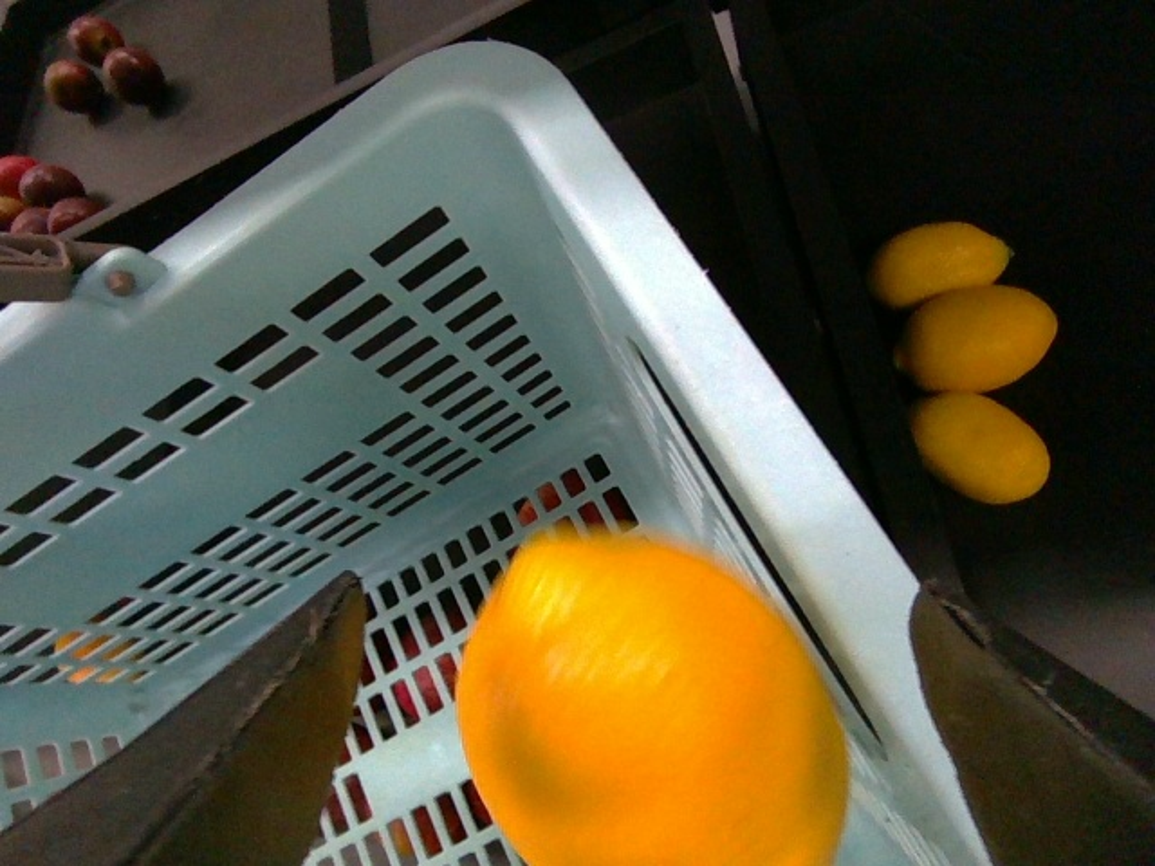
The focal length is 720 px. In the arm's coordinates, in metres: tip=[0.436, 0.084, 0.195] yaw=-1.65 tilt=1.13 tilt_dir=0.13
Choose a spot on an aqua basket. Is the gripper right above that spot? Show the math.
Aqua basket: at (724, 379)
Where the gripper would land: (708, 673)
Gap right in the picture ≈ 0.013 m
Gap up in the picture ≈ 0.048 m
Picture right, in the arm's axes = (cos(yaw), sin(yaw)) = (cos(-1.65), sin(-1.65)) = (-0.079, -0.997)
Picture up, in the arm's axes = (-sin(yaw), cos(yaw)) = (0.997, -0.079)
Move = gap right × picture right + gap up × picture up = 0.013 × (-0.079, -0.997) + 0.048 × (0.997, -0.079) = (0.047, -0.017) m
Target = tip + move = (0.436, 0.084) + (0.047, -0.017) = (0.483, 0.067) m
Length of the move = √(0.047² + (-0.017)²) = 0.050 m
Lined up (within 0.02 m)? 0.050 ≥ 0.02, so no
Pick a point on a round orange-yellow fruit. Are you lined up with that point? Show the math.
Round orange-yellow fruit: at (650, 711)
Where the gripper would land: (708, 673)
Gap right in the picture ≈ -0.009 m
Gap up in the picture ≈ -0.008 m
Picture right, in the arm's axes = (cos(yaw), sin(yaw)) = (cos(-1.65), sin(-1.65)) = (-0.079, -0.997)
Picture up, in the arm's axes = (-sin(yaw), cos(yaw)) = (0.997, -0.079)
Move = gap right × picture right + gap up × picture up = -0.009 × (-0.079, -0.997) + (-0.008) × (0.997, -0.079) = (-0.007, 0.010) m
Target = tip + move = (0.436, 0.084) + (-0.007, 0.010) = (0.429, 0.094) m
Length of the move = √((-0.007)² + 0.010²) = 0.012 m
Lined up (within 0.02 m)? 0.012 < 0.02, so yes
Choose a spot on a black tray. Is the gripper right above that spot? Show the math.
Black tray: at (1083, 560)
Where the gripper would land: (708, 673)
Gap right in the picture ≈ 0.144 m
Gap up in the picture ≈ 0.126 m
Picture right, in the arm's axes = (cos(yaw), sin(yaw)) = (cos(-1.65), sin(-1.65)) = (-0.079, -0.997)
Picture up, in the arm's axes = (-sin(yaw), cos(yaw)) = (0.997, -0.079)
Move = gap right × picture right + gap up × picture up = 0.144 × (-0.079, -0.997) + 0.126 × (0.997, -0.079) = (0.114, -0.154) m
Target = tip + move = (0.436, 0.084) + (0.114, -0.154) = (0.550, -0.070) m
Length of the move = √(0.114² + (-0.154)²) = 0.192 m
Lined up (within 0.02 m)? 0.192 ≥ 0.02, so no
